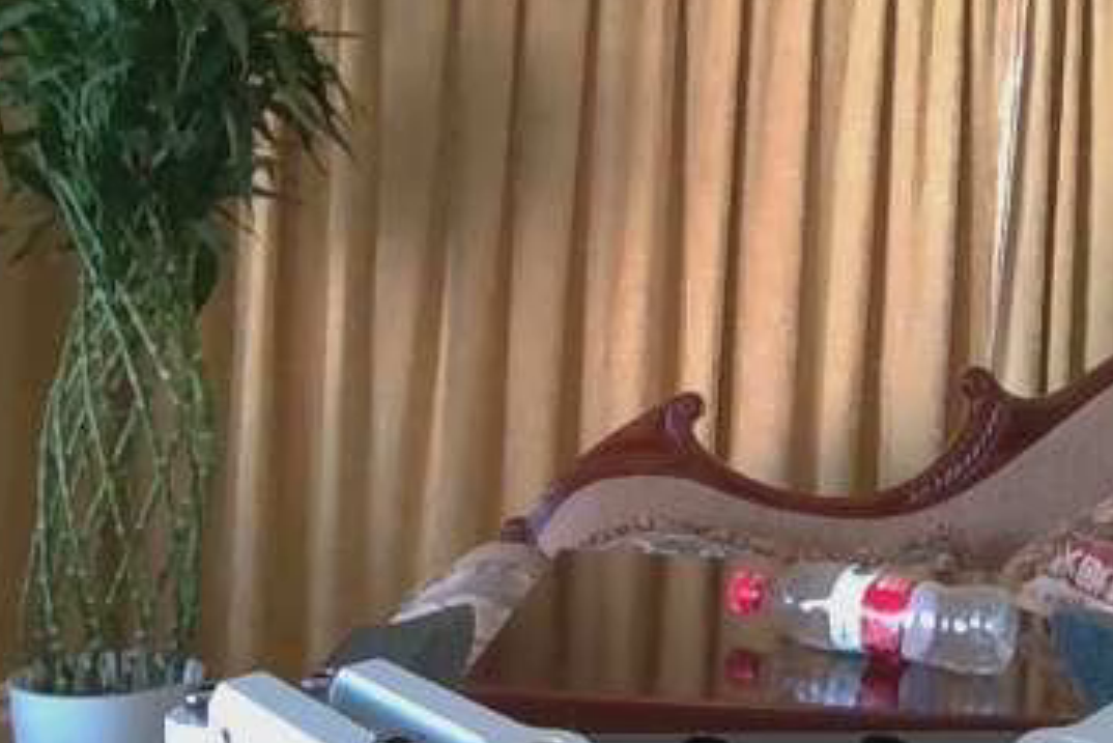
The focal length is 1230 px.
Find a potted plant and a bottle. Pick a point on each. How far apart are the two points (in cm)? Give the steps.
Potted plant: pixel (135, 63), depth ≈ 209.2 cm
Bottle: pixel (834, 607), depth ≈ 86.0 cm
Offset in the image plane ≈ 126.3 cm
Depth offset = 209.2 − 86.0 = 123.2 cm
Straight-line distance = √(offset in the image plane² + depth offset²) = √(126.3² + 123.2²) = 176.4 cm
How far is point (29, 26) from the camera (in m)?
2.055
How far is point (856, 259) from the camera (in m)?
2.895
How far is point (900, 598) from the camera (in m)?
0.847
